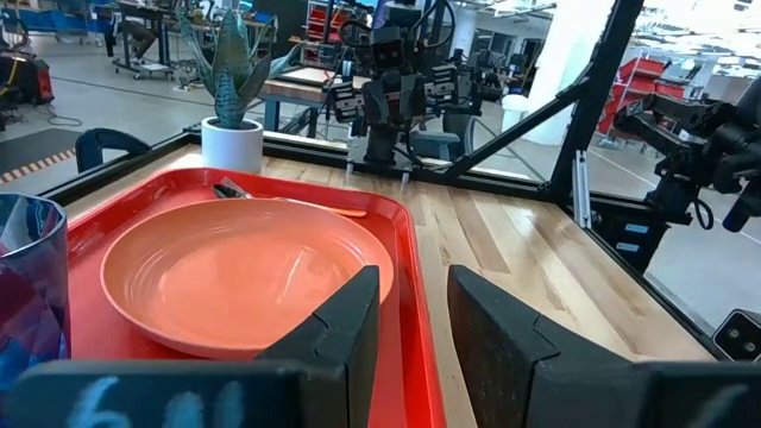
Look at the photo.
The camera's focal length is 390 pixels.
How much lateral travel brings the tool tip in line with the cup at pixel (36, 331)?
A: right by 20cm B: left by 20cm

B

How much lateral travel brings the tool tip in line with the plate at pixel (220, 271)?
A: left by 17cm B: right by 17cm

A

How much does the wrist need to advance for the fingertips to be even with the tray at pixel (408, 406)?
A: 4cm B: 2cm C: 7cm D: 11cm

D

need the TCP aimed at the tray at pixel (408, 406), camera frame up or down?
A: up B: down

B

Measured only along the gripper's pointing direction, how far away from the fingertips is the plate at pixel (220, 271)?
A: 17cm B: 35cm C: 11cm D: 24cm

D

